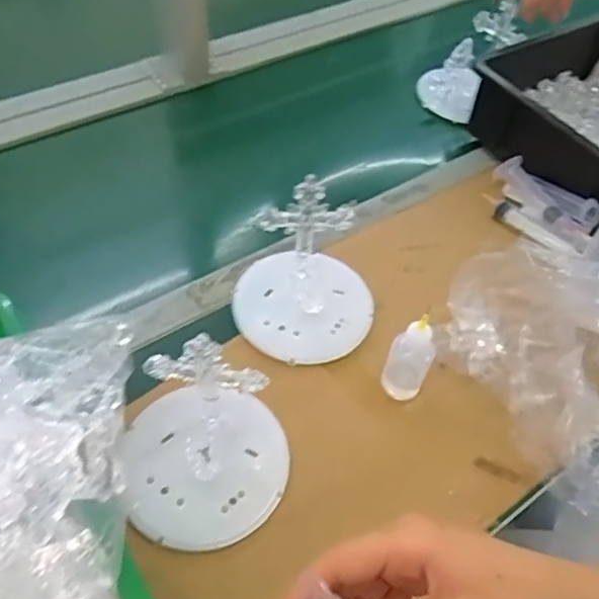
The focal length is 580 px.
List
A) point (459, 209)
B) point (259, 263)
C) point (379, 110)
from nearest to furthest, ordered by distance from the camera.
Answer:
point (259, 263)
point (459, 209)
point (379, 110)

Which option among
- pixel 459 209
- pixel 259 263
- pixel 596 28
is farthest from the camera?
pixel 596 28

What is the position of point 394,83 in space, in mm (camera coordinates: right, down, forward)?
(152, -347, 930)

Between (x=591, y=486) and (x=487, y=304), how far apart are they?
0.176 meters

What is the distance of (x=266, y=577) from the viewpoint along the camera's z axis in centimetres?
39.8

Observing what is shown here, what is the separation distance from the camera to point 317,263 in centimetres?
56.7

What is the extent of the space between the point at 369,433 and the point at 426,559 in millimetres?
229

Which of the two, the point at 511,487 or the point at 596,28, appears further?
the point at 596,28

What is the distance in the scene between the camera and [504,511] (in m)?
0.450

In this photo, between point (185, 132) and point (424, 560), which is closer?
point (424, 560)

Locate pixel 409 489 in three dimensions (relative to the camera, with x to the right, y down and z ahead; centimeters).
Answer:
(8.6, 14.8, 44.7)

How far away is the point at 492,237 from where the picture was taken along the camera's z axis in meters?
0.619

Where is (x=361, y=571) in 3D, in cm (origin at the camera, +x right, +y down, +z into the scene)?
(2.6, 11.6, 24.4)

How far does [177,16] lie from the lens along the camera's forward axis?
73.8 centimetres

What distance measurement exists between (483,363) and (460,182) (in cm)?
25.4

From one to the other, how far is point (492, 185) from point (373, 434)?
1.113ft

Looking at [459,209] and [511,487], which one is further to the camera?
[459,209]

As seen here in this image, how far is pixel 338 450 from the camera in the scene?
1.507ft

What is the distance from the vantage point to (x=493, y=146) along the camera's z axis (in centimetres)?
69.5

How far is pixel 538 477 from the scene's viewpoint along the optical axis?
0.469 meters

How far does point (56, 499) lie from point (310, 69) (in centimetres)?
71.6

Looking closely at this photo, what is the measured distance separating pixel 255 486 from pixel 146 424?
0.336ft

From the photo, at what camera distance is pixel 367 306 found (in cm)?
55.1
